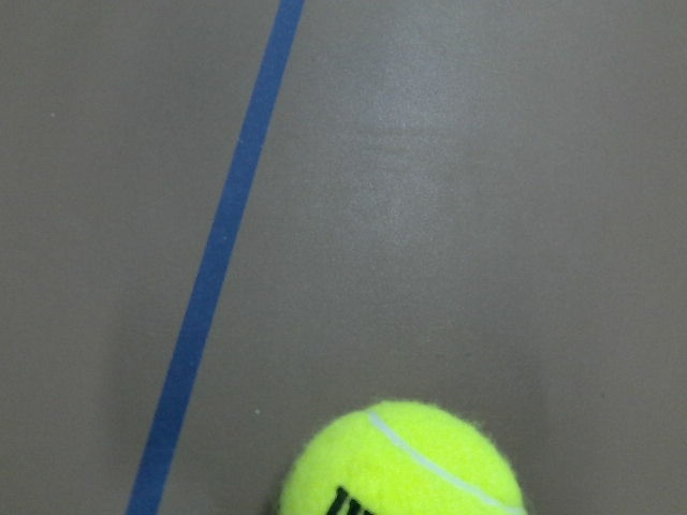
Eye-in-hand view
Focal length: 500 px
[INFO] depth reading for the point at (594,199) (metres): 0.21
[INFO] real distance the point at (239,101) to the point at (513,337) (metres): 0.15
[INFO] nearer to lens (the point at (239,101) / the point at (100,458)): point at (100,458)
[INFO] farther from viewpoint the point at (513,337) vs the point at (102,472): point at (513,337)
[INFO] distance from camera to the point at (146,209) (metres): 0.19
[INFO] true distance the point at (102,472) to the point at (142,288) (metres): 0.06
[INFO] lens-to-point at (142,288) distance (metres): 0.18
